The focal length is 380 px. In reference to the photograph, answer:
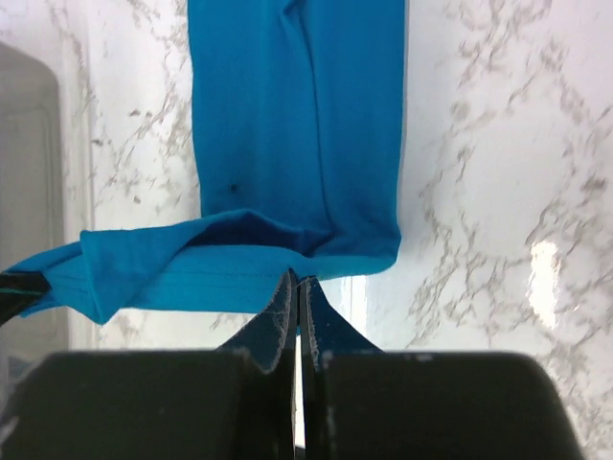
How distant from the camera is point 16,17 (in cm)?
47.2

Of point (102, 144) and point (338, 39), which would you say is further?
point (102, 144)

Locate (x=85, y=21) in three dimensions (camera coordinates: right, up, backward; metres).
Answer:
(-0.249, 0.237, -0.420)

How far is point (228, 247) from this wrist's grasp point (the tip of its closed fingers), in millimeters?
52

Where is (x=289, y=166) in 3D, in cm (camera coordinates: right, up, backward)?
(-1.2, 5.3, -30.7)

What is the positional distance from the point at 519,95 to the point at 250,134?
0.669 feet

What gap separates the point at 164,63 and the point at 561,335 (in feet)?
1.351

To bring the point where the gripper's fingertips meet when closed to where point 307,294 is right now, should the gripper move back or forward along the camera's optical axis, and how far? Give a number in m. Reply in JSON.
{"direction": "back", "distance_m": 0.032}

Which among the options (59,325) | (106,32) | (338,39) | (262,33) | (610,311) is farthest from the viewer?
(59,325)

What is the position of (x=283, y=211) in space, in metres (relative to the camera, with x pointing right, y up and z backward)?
(-0.018, 0.016, -0.310)

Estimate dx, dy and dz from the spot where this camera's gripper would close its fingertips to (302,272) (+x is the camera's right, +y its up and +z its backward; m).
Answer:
(0.001, 0.002, -0.020)

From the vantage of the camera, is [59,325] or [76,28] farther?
[59,325]

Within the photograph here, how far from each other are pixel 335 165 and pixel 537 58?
150mm

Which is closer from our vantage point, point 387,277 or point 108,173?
point 387,277

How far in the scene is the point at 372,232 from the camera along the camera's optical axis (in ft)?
0.939

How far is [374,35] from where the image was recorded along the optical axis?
27.7cm

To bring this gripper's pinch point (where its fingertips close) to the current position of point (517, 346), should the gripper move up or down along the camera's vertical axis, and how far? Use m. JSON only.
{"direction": "down", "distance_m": 0.058}

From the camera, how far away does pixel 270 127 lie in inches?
12.29

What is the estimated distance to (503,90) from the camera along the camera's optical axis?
250mm

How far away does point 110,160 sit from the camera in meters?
0.413

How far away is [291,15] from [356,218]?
0.173 meters

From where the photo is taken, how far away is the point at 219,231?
210 millimetres

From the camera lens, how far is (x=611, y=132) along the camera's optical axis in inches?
8.95

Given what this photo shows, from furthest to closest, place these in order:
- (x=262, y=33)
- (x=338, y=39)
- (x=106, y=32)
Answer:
(x=106, y=32) → (x=262, y=33) → (x=338, y=39)

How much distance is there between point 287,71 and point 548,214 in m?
0.220

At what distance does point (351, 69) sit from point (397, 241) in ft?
0.440

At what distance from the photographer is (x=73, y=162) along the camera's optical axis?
43.9 cm
